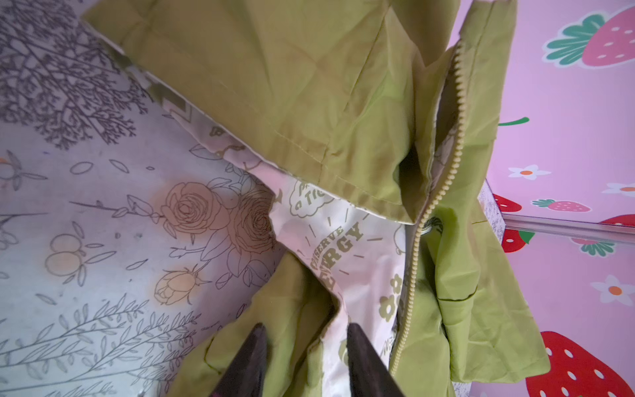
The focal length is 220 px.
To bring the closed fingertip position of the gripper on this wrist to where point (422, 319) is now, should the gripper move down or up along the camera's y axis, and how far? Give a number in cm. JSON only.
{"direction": "down", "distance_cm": 8.6}

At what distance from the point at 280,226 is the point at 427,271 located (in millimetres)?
231

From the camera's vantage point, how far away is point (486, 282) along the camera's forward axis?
32.3 cm

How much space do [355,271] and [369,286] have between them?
13 mm

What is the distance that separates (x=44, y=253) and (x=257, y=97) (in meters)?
0.106

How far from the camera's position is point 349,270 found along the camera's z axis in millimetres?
155

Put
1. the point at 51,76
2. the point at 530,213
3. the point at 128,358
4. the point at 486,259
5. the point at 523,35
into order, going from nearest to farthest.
the point at 51,76 < the point at 128,358 < the point at 523,35 < the point at 486,259 < the point at 530,213

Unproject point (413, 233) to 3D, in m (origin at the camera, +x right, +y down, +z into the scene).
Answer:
(0.076, 0.017, 0.160)

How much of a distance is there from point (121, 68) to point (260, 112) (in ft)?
0.197

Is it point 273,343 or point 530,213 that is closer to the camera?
point 273,343

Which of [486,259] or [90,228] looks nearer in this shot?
[90,228]

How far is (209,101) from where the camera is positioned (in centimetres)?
9.7

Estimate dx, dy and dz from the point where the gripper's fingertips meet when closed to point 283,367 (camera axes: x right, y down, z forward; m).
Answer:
(-0.011, 0.018, 0.009)

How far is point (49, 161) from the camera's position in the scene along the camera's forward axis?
86mm

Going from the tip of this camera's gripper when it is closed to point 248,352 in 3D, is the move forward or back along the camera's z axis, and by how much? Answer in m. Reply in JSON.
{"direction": "back", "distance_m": 0.019}

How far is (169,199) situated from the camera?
11.3 cm

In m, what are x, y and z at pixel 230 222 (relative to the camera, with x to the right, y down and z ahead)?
(-0.047, 0.008, 0.134)

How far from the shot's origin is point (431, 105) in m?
0.144

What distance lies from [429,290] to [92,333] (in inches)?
12.61

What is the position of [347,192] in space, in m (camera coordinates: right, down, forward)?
(0.024, -0.009, 0.138)

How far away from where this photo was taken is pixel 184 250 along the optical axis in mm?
120

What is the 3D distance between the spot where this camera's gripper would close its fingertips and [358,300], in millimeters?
62

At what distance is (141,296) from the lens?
0.362 feet

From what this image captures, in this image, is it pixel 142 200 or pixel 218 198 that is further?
pixel 218 198

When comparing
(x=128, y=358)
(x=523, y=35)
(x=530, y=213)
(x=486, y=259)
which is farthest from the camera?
(x=530, y=213)

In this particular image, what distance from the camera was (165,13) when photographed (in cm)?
9.1
